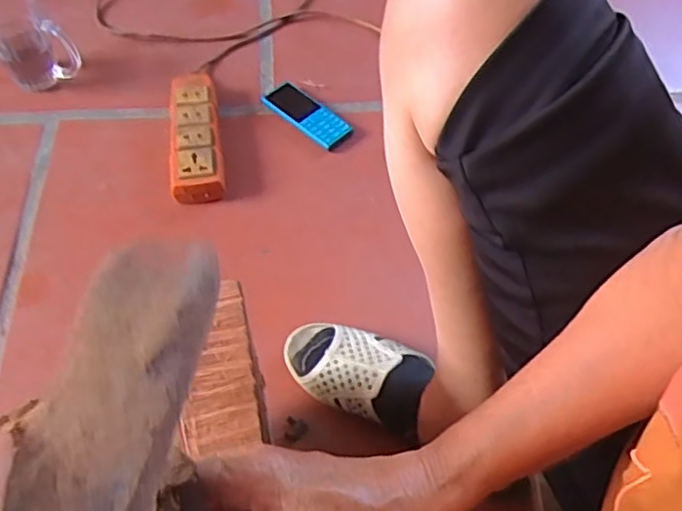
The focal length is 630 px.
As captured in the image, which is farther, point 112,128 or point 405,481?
point 112,128

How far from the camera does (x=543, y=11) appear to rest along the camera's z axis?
0.30 m

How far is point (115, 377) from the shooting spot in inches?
9.06

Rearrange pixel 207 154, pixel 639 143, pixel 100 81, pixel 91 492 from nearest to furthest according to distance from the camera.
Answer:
pixel 91 492 < pixel 639 143 < pixel 207 154 < pixel 100 81

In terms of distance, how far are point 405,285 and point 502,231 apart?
0.36 metres

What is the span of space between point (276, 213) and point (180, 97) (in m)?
0.21

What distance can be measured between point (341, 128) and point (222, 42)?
0.26 meters

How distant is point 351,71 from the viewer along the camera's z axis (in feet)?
3.05

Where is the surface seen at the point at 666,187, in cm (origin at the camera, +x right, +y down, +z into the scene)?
(17.6, -3.7, 33.9)

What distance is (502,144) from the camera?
318 mm

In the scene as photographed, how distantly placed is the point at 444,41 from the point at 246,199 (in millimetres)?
474

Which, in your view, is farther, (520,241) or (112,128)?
(112,128)

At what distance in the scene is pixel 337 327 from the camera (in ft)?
2.13

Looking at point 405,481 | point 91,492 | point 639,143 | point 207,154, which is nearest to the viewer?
point 91,492

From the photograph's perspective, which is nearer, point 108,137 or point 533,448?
point 533,448

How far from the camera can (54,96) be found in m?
0.87

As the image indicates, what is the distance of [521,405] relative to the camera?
30.8 cm

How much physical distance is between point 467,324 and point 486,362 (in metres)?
0.04

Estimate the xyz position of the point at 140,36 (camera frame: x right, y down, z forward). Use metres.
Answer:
(-0.297, -0.324, 0.930)

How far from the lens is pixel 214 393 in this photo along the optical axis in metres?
0.41

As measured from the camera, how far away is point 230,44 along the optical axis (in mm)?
945

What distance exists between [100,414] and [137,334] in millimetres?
37

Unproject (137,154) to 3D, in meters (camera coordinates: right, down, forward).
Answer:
(-0.261, -0.129, 0.805)
